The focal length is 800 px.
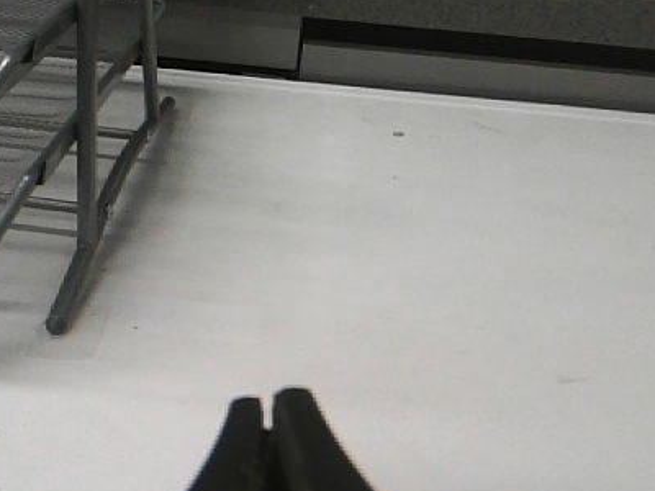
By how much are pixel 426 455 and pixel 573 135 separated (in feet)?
1.235

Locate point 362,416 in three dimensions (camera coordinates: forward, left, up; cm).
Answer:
(35.6, -1.5, -7.5)

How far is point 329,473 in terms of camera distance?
8.9 cm

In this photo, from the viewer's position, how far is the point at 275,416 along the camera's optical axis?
105mm

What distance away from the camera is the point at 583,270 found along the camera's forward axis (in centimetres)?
47.6

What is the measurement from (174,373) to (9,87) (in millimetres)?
144

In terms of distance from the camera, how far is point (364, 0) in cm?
64.9

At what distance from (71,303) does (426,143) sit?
1.013 ft

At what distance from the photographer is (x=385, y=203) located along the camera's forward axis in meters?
0.520

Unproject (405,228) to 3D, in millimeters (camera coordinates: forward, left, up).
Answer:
(497, -47, 11)

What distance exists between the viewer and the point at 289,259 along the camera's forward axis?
454 millimetres

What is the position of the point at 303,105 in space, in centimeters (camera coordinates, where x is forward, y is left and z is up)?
(64.0, 1.9, 11.1)

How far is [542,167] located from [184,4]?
12.40 inches

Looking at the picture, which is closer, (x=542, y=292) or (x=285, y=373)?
(x=285, y=373)

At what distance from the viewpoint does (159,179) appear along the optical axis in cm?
51.7

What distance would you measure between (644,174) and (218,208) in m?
0.309

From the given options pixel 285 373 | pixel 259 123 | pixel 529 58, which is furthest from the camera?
pixel 529 58

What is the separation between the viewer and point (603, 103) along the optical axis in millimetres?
687

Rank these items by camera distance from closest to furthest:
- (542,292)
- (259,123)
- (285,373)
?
(285,373)
(542,292)
(259,123)

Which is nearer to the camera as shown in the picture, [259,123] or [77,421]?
[77,421]

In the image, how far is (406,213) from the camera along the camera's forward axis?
0.513 metres

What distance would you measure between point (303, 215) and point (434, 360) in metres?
0.144

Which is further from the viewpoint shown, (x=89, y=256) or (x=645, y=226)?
(x=645, y=226)
